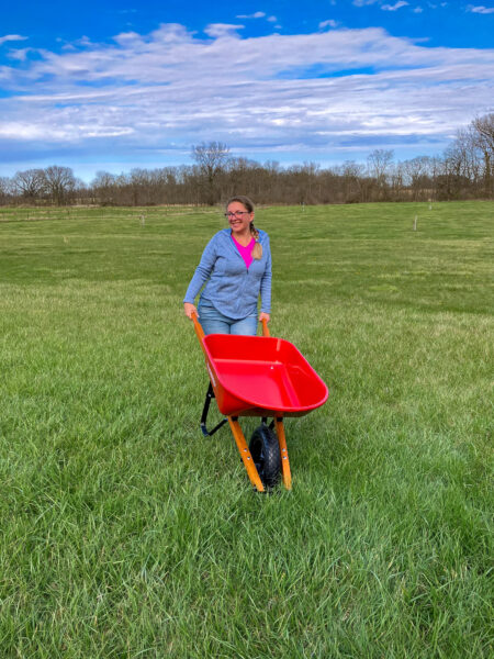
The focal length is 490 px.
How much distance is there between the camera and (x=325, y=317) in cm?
1020

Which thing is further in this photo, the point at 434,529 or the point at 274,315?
the point at 274,315

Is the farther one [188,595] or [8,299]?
[8,299]

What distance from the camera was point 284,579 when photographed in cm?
251

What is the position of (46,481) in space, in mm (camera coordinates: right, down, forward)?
(-1413, 1073, 3461)

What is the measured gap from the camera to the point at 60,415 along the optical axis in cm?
455

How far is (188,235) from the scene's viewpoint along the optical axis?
4109 centimetres

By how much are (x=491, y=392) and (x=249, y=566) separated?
4.03 meters

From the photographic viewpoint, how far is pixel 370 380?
5953mm

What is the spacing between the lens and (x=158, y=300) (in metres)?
12.5

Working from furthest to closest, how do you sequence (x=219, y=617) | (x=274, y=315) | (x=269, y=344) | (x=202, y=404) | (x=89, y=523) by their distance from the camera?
1. (x=274, y=315)
2. (x=202, y=404)
3. (x=269, y=344)
4. (x=89, y=523)
5. (x=219, y=617)

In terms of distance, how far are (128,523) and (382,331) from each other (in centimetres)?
678

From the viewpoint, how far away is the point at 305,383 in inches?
150

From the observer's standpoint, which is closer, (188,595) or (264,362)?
(188,595)

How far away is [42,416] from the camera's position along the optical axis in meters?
4.54

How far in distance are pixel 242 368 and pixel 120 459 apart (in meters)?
1.26

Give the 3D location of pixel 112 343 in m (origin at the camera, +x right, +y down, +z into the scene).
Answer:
(-2.07, 0.21, 7.56)

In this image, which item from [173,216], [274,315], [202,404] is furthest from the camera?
[173,216]

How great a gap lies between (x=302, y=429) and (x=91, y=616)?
2.59 m

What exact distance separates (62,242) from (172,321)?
2838 centimetres

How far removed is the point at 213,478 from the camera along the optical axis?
3.54 meters

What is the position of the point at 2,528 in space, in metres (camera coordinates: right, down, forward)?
(-1.46, 1.19, 2.94)

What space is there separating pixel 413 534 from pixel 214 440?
1.88 metres
